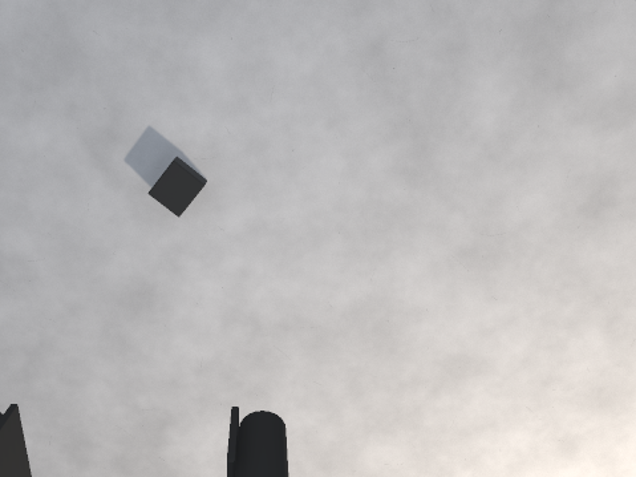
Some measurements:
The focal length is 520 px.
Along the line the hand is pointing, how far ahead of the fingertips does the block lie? Approx. 28.0 centimeters
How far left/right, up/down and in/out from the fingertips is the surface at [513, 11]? Right 20.4 centimeters / up 10.8 centimeters / forward 30.2 centimeters
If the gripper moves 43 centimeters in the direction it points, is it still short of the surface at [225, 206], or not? No
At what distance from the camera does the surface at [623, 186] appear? Approx. 40.2 centimeters
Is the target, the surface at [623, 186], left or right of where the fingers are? Right
